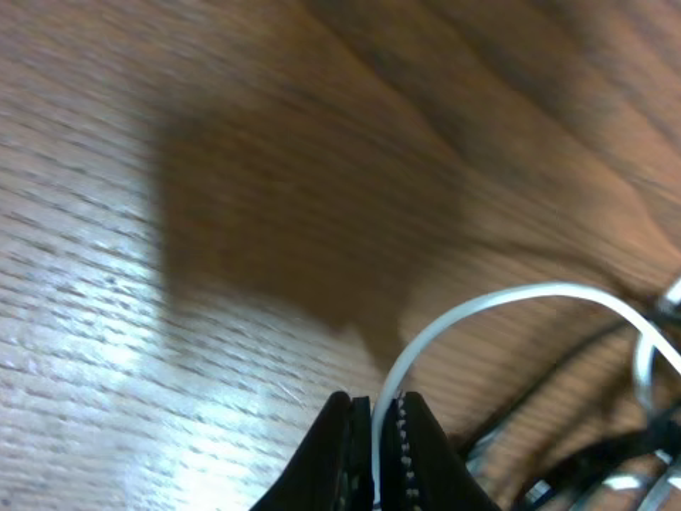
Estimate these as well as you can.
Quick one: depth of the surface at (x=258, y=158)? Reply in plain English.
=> The camera is separated from the surface at (x=258, y=158) by 10 centimetres.
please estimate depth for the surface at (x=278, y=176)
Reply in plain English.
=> The surface at (x=278, y=176) sits 10 centimetres from the camera.
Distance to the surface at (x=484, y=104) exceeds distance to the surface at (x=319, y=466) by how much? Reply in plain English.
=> Relative to the surface at (x=319, y=466), the surface at (x=484, y=104) is further back by 4 centimetres.
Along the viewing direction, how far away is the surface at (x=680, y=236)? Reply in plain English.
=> The camera is separated from the surface at (x=680, y=236) by 12 centimetres.
